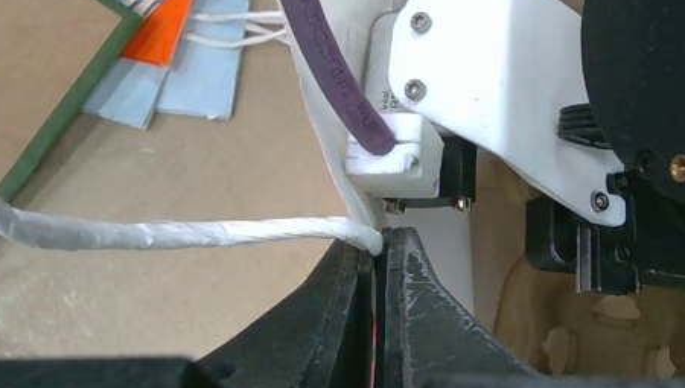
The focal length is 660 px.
> how about the point at column 448, row 186, is it farther than 9 centimeters from the camera
Options: Yes | No
Yes
> Is the gap between the camera and the point at column 614, row 79 smaller than 20 centimeters?
Options: Yes | No
Yes
> Which one is closer up, the point at column 634, row 262 or the point at column 29, row 99?
Options: the point at column 634, row 262 | the point at column 29, row 99
the point at column 634, row 262
> The point at column 623, row 268 closer than 30 centimeters to the lens?
Options: Yes | No
Yes
> Distance between the point at column 448, row 186 and the point at column 215, row 204 please
Options: 14.9 centimeters | 8.9 centimeters | 25.1 centimeters
25.1 centimeters
